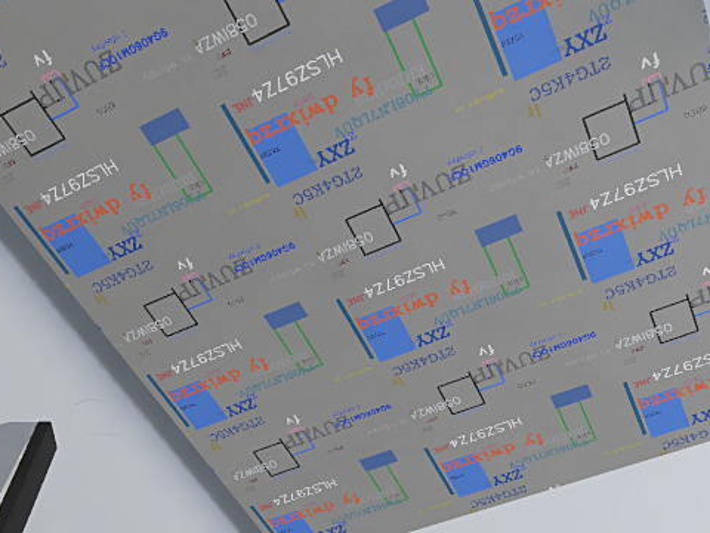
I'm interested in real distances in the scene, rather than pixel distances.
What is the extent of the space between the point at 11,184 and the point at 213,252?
0.168 feet

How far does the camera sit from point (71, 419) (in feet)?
0.789

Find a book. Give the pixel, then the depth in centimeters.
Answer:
(379, 230), 19.5 centimeters

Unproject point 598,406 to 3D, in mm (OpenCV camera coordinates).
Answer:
(69, 39, 226)

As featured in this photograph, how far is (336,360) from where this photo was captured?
216 mm

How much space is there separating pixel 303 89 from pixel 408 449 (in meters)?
0.114

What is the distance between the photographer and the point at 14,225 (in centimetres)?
20.4

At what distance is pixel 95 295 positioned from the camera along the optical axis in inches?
8.03

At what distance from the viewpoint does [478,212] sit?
0.192 m

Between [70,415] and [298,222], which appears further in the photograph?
[70,415]

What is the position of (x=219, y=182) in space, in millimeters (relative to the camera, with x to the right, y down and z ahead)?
(-32, -20, 187)

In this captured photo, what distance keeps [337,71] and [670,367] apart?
0.123 meters

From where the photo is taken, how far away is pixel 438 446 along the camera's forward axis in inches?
9.21

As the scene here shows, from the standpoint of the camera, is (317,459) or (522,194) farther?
(317,459)

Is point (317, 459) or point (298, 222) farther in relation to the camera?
point (317, 459)

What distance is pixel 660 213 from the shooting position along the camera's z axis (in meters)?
0.193

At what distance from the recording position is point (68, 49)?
16.9 centimetres

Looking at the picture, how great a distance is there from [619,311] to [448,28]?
0.089 m
